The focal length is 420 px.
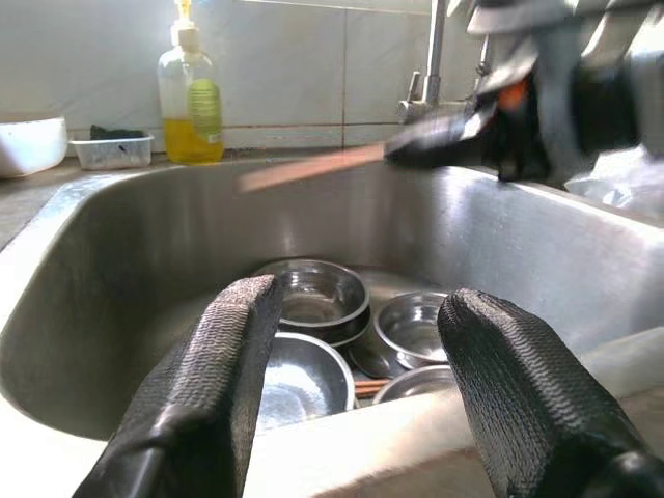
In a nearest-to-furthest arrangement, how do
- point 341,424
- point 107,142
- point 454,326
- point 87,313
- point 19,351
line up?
point 454,326 < point 341,424 < point 19,351 < point 87,313 < point 107,142

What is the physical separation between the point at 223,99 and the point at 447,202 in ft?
1.091

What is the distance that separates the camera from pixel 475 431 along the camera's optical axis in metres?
0.085

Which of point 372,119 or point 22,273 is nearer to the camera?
point 22,273

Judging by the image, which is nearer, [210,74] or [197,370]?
[197,370]

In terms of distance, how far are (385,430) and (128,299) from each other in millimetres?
367

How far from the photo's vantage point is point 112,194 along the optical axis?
16.54 inches

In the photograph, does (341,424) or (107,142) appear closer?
(341,424)

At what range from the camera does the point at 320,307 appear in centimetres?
57.2

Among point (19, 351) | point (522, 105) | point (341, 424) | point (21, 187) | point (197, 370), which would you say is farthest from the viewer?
point (21, 187)

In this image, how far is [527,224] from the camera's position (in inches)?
18.17

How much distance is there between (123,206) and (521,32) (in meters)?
0.393

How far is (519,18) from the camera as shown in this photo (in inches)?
7.54

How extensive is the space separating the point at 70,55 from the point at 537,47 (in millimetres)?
522

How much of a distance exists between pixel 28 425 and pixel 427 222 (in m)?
0.514

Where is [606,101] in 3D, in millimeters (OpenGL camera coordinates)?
(124, 67, -192)

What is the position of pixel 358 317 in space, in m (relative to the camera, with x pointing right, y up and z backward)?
(0.027, -0.085, -0.507)

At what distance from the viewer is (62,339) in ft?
0.790

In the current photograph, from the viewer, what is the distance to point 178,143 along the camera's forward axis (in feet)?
1.670

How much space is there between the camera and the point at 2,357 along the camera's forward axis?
162 mm

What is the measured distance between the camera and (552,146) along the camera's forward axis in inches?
8.30

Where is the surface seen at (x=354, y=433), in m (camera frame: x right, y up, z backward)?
(0.006, -0.057, -0.128)

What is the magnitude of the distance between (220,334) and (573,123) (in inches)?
8.04
